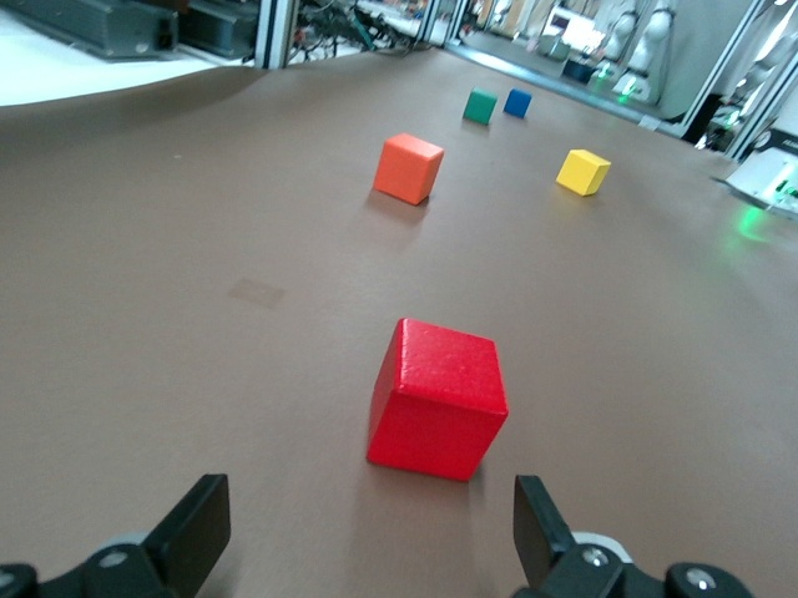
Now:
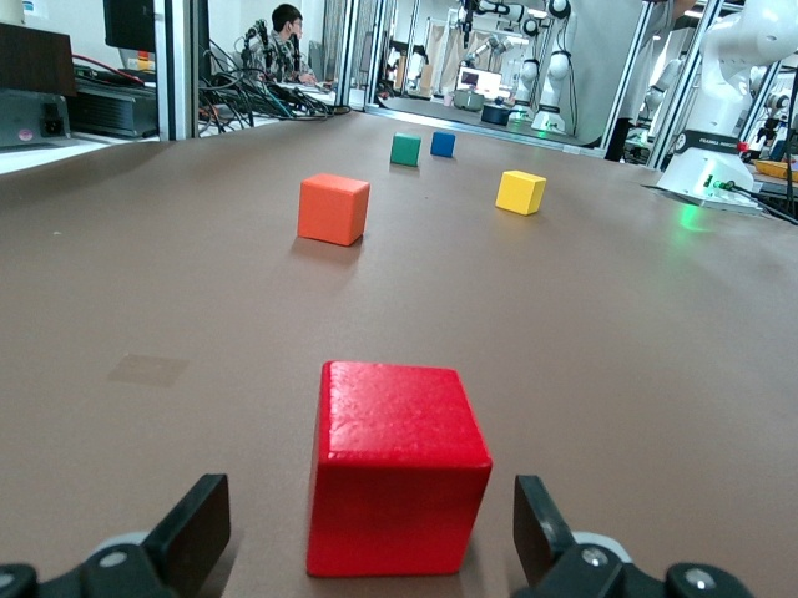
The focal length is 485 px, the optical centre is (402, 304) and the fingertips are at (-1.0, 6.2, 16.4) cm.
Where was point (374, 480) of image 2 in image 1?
[426, 408]
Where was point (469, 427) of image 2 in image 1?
[497, 386]
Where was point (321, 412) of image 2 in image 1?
[394, 354]
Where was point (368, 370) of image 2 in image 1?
[430, 330]
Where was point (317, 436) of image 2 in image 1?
[388, 369]
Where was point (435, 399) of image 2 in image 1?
[476, 360]
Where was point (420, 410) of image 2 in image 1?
[464, 367]
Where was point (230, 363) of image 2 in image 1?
[317, 297]
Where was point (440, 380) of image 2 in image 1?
[481, 347]
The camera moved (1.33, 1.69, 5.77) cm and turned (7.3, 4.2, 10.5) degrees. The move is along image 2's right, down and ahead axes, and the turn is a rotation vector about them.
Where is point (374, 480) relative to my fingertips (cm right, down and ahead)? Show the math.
Same point in image 1: (426, 408)
Lens distortion: small
With the camera's turn undone = (426, 408) rotated by (-7.3, -4.2, -10.5) degrees = (416, 471)
Shift in x = 416 − 374 = 42 px
Pixels from centre = 416 − 402 = 14 px
Depth = (focal length × move right − pixels from centre × move ahead) ÷ shift = (485 × 1.33 − 14 × 5.77) ÷ 42 = (645.05 − 80.78) ÷ 42 = 564.27 ÷ 42 = 13.4 cm
Right of the camera = (x − centre x) × depth ÷ focal length = (374 − 402) × 13.4 ÷ 485 = -0.8 cm
Down from the camera = (y − centre y) × depth ÷ focal length = (480 − 304) × 13.4 ÷ 485 = 4.9 cm
Offset = (right, down, depth) − fingertips = (-0.8, 4.9, 13.4) − (-1.0, 6.2, 16.4) = (0.2, -1.3, -3.0) cm
If I closed now, would that point be between the fingertips? maybe
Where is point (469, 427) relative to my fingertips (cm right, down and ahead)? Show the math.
Same point in image 1: (497, 386)
Lens distortion: small
With the camera's turn undone = (497, 386) rotated by (-7.3, -4.2, -10.5) degrees = (482, 434)
Shift in x = 482 − 469 = 13 px
Pixels from centre = 482 − 402 = 80 px
Depth = (focal length × move right − pixels from centre × move ahead) ÷ shift = (485 × 1.33 − 80 × 5.77) ÷ 13 = (645.05 − 461.6) ÷ 13 = 183.45 ÷ 13 = 14.1 cm
Right of the camera = (x − centre x) × depth ÷ focal length = (469 − 402) × 14.1 ÷ 485 = 1.9 cm
Down from the camera = (y − centre y) × depth ÷ focal length = (427 − 304) × 14.1 ÷ 485 = 3.6 cm
Offset = (right, down, depth) − fingertips = (1.9, 3.6, 14.1) − (-1.0, 6.2, 16.4) = (2.9, -2.6, -2.3) cm
If I closed now, would that point be between the fingertips? no
